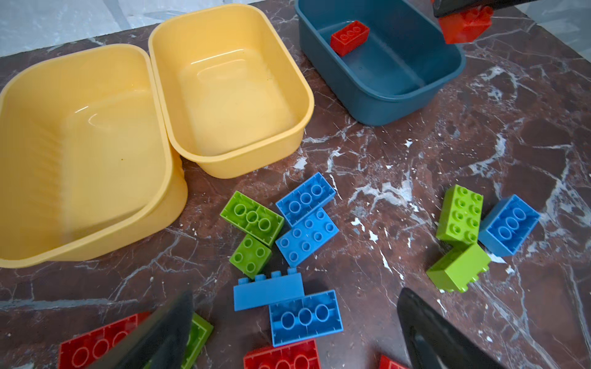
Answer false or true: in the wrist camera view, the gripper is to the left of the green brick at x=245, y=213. False.
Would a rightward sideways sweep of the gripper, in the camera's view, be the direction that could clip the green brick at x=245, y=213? No.
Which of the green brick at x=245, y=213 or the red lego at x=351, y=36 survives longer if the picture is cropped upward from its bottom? The red lego.
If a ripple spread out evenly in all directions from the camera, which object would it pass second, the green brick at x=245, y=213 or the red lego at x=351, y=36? The red lego.
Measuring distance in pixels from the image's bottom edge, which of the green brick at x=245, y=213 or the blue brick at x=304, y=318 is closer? The blue brick.
